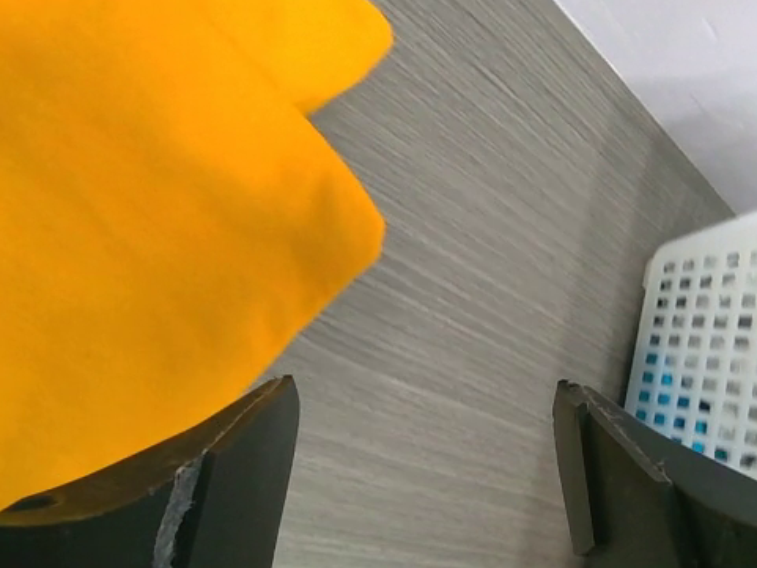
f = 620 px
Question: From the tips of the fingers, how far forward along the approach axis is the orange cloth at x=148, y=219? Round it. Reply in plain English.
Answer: Around 6 centimeters to go.

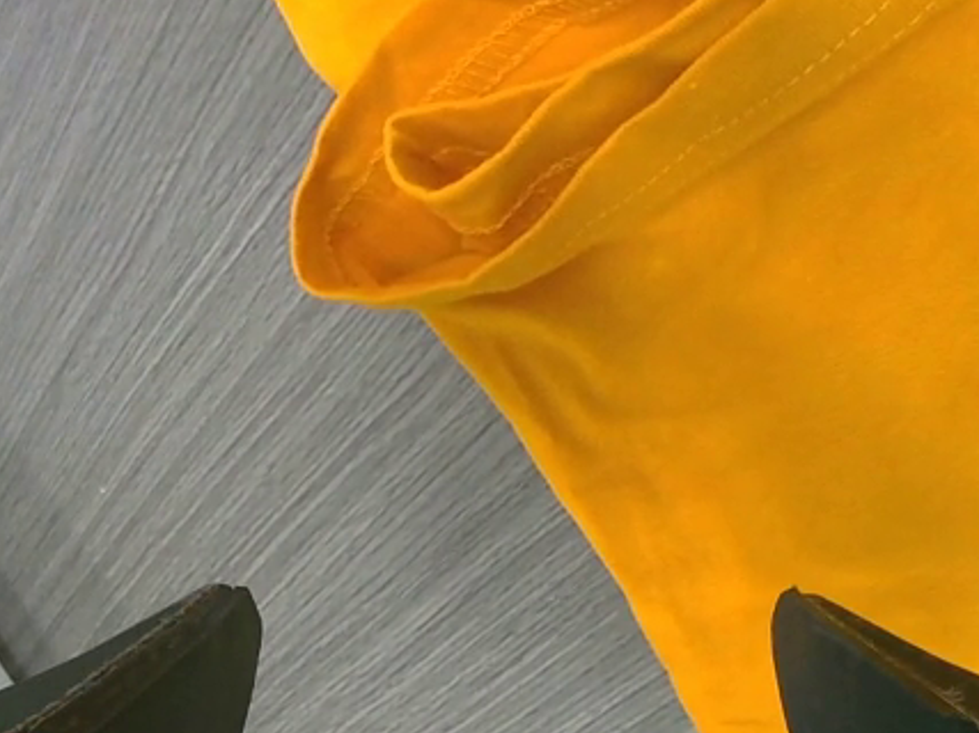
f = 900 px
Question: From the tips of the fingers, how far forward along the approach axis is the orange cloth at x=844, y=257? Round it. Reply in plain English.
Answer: Around 5 centimeters to go.

